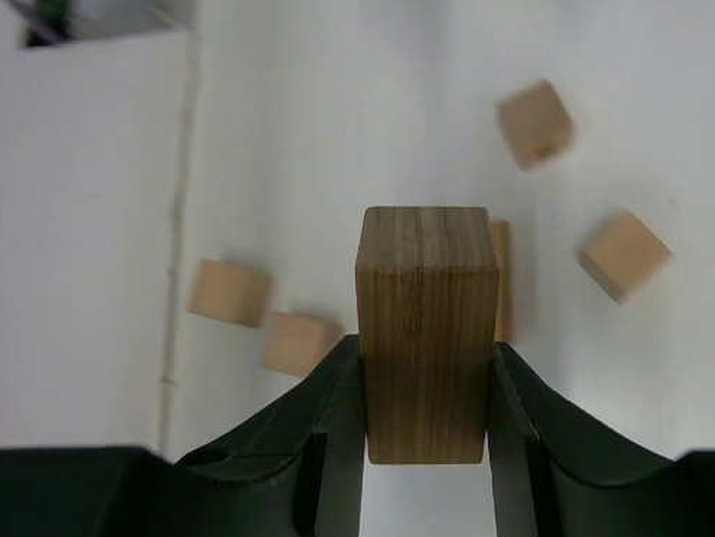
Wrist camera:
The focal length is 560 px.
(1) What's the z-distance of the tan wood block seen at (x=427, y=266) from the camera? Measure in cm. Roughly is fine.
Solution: 11 centimeters
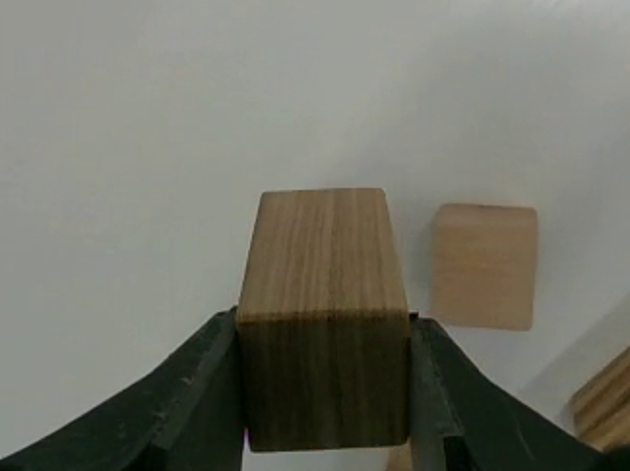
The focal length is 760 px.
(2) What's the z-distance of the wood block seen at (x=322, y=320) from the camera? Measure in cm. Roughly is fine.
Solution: 13 centimeters
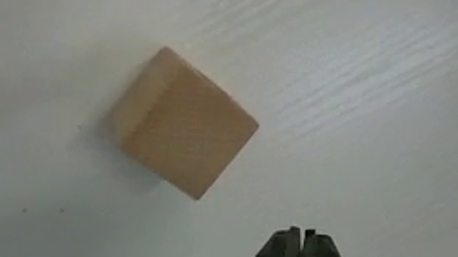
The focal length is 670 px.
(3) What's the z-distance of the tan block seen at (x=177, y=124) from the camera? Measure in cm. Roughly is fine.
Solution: 19 centimeters
